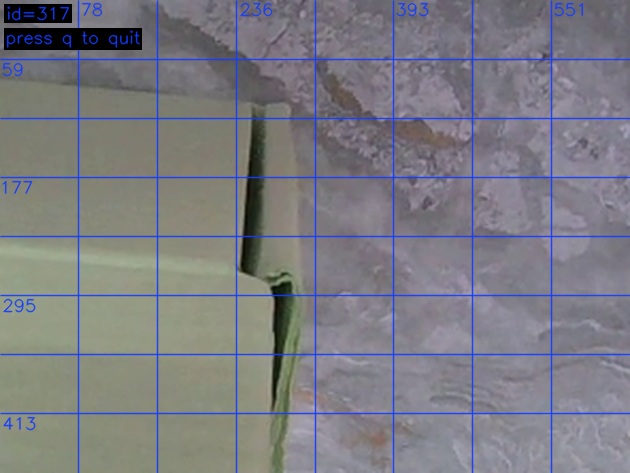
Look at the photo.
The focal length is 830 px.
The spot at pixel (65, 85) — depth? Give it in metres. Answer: The spot at pixel (65, 85) sits about 0.187 meters away.
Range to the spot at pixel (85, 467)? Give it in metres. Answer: Roughly 0.073 meters from the viewpoint.
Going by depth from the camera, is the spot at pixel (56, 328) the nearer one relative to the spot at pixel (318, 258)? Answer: Yes.
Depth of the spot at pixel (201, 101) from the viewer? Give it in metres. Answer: It's about 0.188 meters away.
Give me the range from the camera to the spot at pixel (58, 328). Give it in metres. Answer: 0.082 meters from the camera.
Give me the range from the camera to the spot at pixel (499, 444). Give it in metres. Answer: Depth: 0.222 meters.
